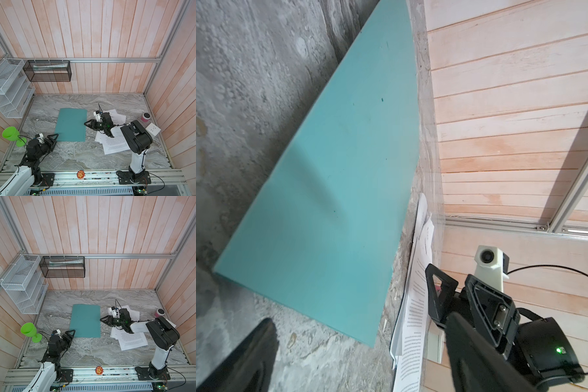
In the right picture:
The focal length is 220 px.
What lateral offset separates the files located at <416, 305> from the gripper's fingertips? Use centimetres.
12.5cm to the right

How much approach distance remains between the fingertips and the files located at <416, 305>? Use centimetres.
About 26.6cm

